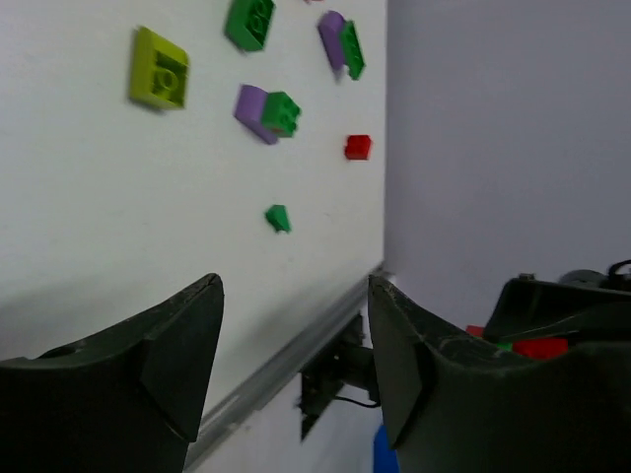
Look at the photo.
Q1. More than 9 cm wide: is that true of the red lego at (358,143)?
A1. No

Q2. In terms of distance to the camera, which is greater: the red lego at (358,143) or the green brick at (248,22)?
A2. Between the red lego at (358,143) and the green brick at (248,22), the object deeper in the scene is the red lego.

